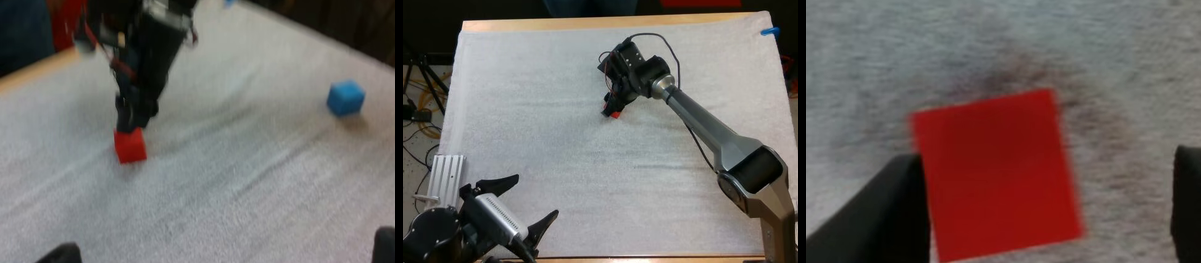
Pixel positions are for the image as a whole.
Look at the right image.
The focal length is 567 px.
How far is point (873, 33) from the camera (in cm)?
16.9
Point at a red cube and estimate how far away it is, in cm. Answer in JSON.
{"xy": [996, 176], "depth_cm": 13.1}
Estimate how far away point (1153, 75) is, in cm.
17.3
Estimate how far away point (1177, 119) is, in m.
0.17
